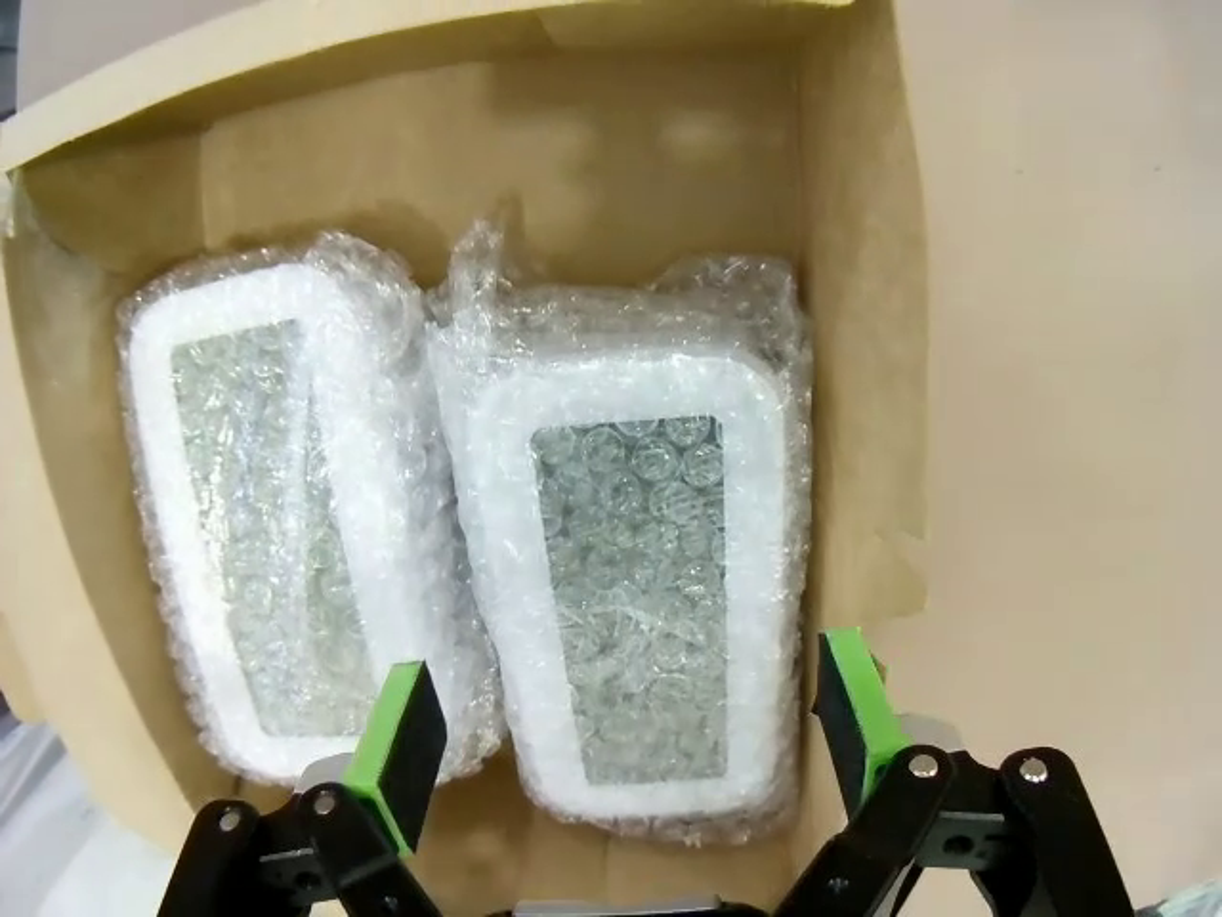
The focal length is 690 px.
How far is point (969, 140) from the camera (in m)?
0.17
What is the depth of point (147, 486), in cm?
14.8
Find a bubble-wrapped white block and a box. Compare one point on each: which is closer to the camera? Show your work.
Bubble-wrapped white block: pixel (631, 438), depth ≈ 14.5 cm
Box: pixel (652, 134), depth ≈ 17.0 cm
Depths: 14.5 < 17.0
Closer: bubble-wrapped white block
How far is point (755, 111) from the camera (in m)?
0.17
